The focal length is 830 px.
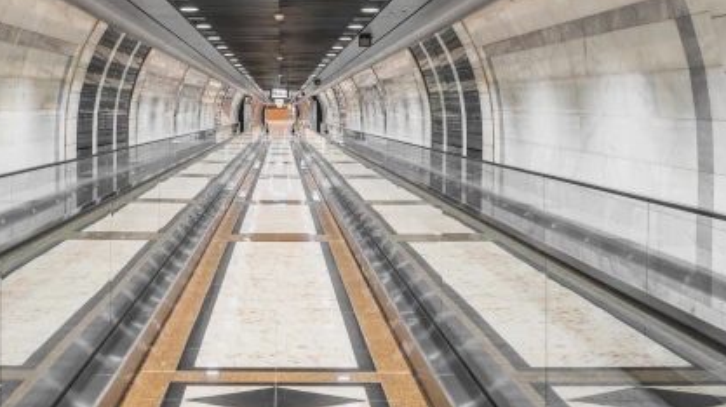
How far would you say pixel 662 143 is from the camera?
1055 centimetres

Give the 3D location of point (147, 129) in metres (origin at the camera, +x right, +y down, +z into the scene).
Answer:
(-7.66, -2.62, 28.61)

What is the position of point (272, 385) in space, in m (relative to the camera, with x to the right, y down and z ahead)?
(-0.65, 1.29, 5.87)

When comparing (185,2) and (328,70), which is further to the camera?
(328,70)

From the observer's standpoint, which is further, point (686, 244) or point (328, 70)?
point (328, 70)

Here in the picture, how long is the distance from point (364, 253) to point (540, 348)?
5.94 meters

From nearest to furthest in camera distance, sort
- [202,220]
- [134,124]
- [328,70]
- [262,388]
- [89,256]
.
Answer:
[262,388]
[89,256]
[202,220]
[134,124]
[328,70]

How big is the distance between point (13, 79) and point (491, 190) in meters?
7.94

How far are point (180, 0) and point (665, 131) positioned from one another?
7325mm

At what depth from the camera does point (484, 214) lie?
11.7 m

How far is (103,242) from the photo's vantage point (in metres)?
7.34

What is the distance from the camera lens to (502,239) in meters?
8.29

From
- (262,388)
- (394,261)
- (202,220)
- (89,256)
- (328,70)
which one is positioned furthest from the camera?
(328,70)

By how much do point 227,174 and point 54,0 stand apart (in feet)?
30.4

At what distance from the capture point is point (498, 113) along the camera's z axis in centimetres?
1737

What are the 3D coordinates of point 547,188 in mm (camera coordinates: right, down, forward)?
(2276, -192, 10657)

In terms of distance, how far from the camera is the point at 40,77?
14.5 meters

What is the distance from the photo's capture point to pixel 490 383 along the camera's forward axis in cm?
526

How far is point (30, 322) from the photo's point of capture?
456 centimetres

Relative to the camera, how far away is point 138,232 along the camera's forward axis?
8838 mm

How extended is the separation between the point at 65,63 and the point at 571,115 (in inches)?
369

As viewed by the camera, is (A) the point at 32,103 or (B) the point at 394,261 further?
(A) the point at 32,103

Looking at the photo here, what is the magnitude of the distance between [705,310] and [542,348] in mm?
1240
